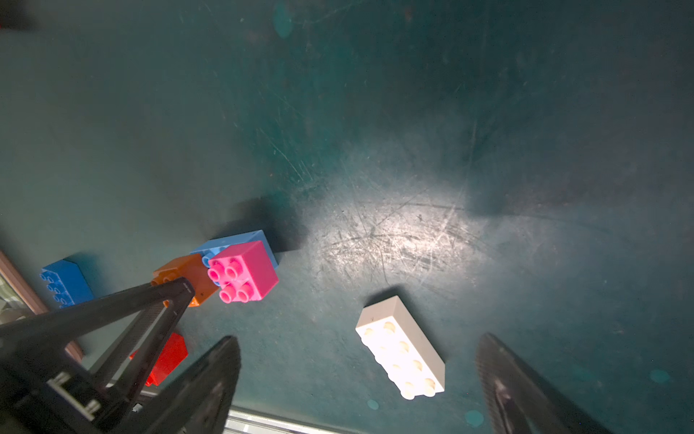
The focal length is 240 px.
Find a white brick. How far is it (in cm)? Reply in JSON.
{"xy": [401, 349], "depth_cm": 16.1}
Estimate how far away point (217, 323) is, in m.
0.263
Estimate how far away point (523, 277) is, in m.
0.138
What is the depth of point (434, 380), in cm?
16.4
